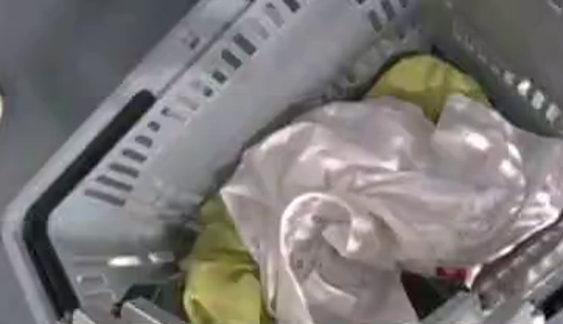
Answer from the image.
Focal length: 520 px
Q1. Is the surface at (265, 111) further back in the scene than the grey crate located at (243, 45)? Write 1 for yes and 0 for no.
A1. 1

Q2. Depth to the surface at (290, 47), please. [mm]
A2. Depth: 367 millimetres.

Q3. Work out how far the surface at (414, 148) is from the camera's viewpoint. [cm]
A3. The surface at (414, 148) sits about 38.1 centimetres away.

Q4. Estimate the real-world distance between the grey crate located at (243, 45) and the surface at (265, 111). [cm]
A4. I'd say 6.9 centimetres.

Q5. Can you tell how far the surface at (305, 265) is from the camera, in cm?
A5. It's roughly 38.6 centimetres from the lens.

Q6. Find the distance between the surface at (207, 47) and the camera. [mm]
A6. It's 331 millimetres away.

